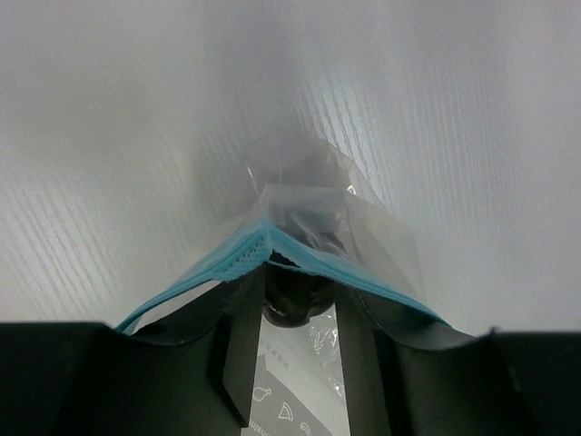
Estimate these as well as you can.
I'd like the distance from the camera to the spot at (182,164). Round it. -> approx. 0.19 meters
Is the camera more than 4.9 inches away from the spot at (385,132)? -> yep
